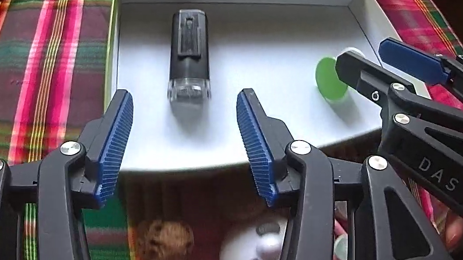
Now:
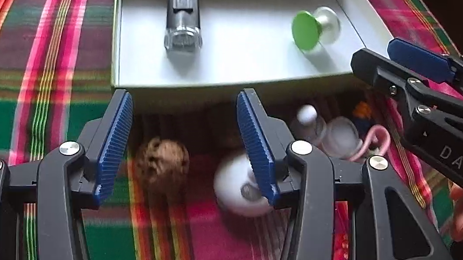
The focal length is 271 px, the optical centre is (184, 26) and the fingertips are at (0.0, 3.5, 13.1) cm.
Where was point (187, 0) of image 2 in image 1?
[194, 42]
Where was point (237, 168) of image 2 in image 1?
[245, 244]
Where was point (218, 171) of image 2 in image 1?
[225, 244]
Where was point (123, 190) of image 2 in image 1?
[125, 259]
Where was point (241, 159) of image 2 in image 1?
[249, 234]
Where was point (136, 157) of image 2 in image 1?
[137, 231]
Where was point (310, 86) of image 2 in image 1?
[338, 147]
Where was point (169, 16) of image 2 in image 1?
[173, 61]
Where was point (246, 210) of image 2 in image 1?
out of view
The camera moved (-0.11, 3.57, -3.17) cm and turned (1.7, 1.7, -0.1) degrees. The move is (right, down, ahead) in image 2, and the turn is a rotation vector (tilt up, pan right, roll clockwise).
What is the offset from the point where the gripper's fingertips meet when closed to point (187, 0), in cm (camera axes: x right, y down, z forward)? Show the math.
In image 1: (194, 42)
Lens distortion: small
Without the rotation = (194, 42) rotated by (-1.7, -1.7, 0.1) degrees = (186, 50)
Parallax in y = 50 - 0 = 50 px
Pixels from centre = 50 - 26 = 24 px
Depth = (focal length * move down - pixels from centre * move ahead) / parallax = (271 * 3.57 - 24 * (-3.17)) / 50 = (967.47 - (-76.08)) / 50 = 1043.55 / 50 = 20.9 cm
Right of the camera = (x - centre x) * depth / focal length = (187 - 184) * 20.9 / 271 = 0.2 cm
Down from the camera = (y - centre y) * depth / focal length = (0 - 26) * 20.9 / 271 = -2.0 cm
Offset = (right, down, depth) - fingertips = (0.2, -2.0, 20.9) - (0.0, 3.5, 13.1) = (0.2, -5.5, 7.8) cm
Would the fingertips close on that exact spot? no
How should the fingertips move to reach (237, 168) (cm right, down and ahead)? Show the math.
In image 1: (245, 244)
Lens distortion: too large to triangulate
Depth by eye ≈ 12.8 cm
Right of the camera ≈ 2.9 cm
Down from the camera ≈ 7.5 cm
Offset = (right, down, depth) - fingertips = (2.9, 7.5, 12.8) - (0.0, 3.5, 13.1) = (2.9, 4.0, -0.3) cm
Would the fingertips close on that exact spot? no
